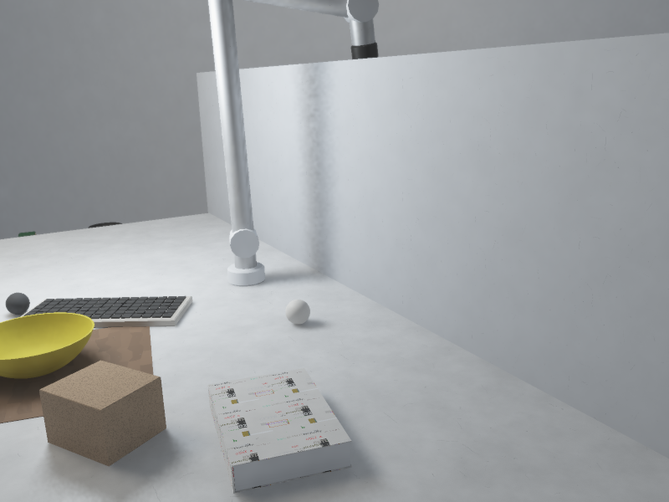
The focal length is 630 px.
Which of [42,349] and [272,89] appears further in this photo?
[272,89]

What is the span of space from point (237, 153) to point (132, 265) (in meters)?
0.450

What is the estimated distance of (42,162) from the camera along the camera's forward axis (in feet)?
13.745

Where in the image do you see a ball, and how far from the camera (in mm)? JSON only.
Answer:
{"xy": [298, 311], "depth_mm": 1107}

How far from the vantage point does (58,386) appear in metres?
0.764

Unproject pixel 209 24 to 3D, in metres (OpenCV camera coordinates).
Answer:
(-0.681, -1.232, 3.408)

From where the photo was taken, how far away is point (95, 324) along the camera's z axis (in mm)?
1139

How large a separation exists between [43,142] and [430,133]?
3.804 m

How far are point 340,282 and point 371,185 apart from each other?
0.263 m

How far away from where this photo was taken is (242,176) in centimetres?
130.5

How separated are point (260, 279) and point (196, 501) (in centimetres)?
73.1

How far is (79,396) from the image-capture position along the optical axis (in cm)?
73.7

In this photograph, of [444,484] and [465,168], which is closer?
[444,484]

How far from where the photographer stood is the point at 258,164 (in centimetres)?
166.6

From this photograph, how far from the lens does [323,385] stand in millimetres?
902

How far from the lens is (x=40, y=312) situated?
1.181 metres

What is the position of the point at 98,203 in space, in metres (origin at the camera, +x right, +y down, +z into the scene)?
(-1.538, -0.308, 4.074)
